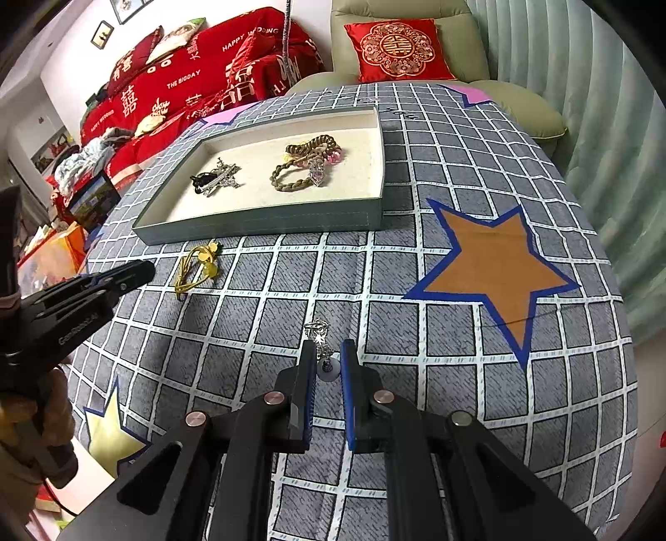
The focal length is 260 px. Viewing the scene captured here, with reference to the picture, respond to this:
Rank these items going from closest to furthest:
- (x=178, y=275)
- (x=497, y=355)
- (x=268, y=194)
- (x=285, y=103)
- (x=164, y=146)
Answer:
1. (x=497, y=355)
2. (x=178, y=275)
3. (x=268, y=194)
4. (x=285, y=103)
5. (x=164, y=146)

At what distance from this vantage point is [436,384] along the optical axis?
0.137 meters

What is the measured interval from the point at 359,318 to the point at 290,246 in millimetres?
88

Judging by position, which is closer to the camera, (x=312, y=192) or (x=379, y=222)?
(x=379, y=222)

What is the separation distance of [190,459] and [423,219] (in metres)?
0.220

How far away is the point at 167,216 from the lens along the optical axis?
29.0cm

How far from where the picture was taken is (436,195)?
0.216m

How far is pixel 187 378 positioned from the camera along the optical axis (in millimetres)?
169

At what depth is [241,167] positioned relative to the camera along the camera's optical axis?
0.308 metres

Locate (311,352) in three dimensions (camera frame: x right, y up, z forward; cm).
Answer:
(-0.6, -2.8, 10.4)

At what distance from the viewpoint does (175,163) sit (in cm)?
40.7

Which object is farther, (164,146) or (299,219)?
(164,146)

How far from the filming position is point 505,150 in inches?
9.87

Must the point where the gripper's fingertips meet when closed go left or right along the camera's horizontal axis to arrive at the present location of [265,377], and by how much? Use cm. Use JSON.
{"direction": "left", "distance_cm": 4.2}

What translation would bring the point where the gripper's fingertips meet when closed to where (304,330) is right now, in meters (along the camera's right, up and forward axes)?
(-0.016, 0.005, 0.045)

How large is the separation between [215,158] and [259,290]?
0.947 ft

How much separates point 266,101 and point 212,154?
27.1cm

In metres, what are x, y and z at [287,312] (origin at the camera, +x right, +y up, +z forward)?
(-0.028, -0.020, 0.183)

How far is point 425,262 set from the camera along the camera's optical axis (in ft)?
0.599

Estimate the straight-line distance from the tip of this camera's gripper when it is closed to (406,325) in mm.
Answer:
61

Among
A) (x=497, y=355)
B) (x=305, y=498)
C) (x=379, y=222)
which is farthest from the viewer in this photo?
(x=379, y=222)

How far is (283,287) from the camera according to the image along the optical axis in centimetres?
19.5

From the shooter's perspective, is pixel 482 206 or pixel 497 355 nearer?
pixel 497 355

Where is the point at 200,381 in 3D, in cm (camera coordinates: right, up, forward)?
(-9.4, -7.3, 16.5)

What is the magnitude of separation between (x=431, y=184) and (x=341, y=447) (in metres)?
0.239

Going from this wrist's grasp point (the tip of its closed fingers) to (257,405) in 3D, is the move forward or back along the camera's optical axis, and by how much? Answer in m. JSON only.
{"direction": "back", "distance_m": 0.059}

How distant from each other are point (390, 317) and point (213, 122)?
24.90 inches
